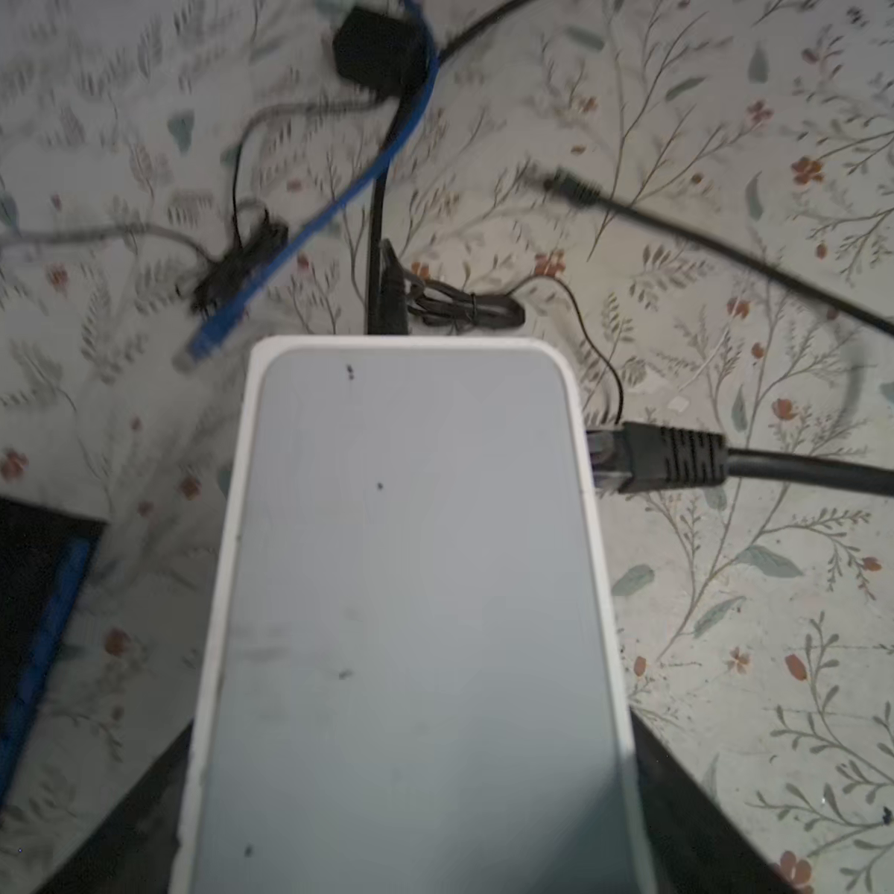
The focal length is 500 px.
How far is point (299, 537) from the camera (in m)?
0.093
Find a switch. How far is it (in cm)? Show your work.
Pixel: (415, 619)
Edges: (211, 614), (613, 614)
Apparent span = 613 - 211 = 402 px
True span: about 7.1 cm
Depth = focal length * true span / apparent span = 500 * 7.1 / 402 = 8.8 cm
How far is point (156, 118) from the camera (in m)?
0.327
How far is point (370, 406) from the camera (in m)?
0.105
